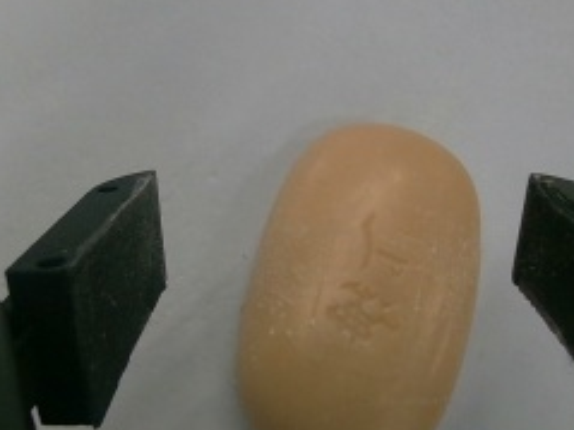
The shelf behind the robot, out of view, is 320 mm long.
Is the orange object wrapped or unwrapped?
The orange object is unwrapped.
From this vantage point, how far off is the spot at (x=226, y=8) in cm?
around 17.4 centimetres
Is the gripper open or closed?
The gripper is open.
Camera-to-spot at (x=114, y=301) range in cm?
around 8.6 centimetres
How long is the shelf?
320 mm
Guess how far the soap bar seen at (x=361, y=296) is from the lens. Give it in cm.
around 12.6 centimetres
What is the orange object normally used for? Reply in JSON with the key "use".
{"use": "washing hands or body"}
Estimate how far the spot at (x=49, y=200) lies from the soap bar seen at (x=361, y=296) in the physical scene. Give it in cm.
around 9.5 centimetres
